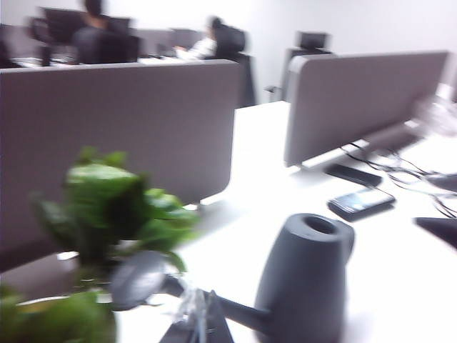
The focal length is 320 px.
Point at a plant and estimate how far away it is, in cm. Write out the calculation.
Location: (110, 209)
Edges: (81, 264), (147, 189)
Span in the image = sqrt((147 - 81)^2 + (264 - 189)^2) = 100 px
Actual span: about 9.5 cm
Depth = focal length * actual span / span in the image = 320 * 9.5 / 100 = 30.4 cm
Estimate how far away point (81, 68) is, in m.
0.507
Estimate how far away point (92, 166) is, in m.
0.340
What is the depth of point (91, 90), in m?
0.522
